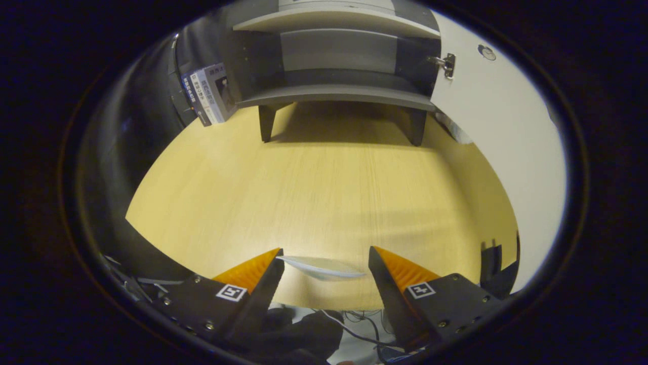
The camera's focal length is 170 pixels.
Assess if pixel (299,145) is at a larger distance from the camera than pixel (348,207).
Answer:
Yep
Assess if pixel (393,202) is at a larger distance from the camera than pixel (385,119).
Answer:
Nope
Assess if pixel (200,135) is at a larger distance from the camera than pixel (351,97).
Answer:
Yep
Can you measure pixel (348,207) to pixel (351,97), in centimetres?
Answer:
Approximately 19.5 centimeters
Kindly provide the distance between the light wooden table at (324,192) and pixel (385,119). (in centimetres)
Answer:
Approximately 27.4 centimeters
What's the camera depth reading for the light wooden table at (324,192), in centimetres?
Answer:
Approximately 25.1 centimeters
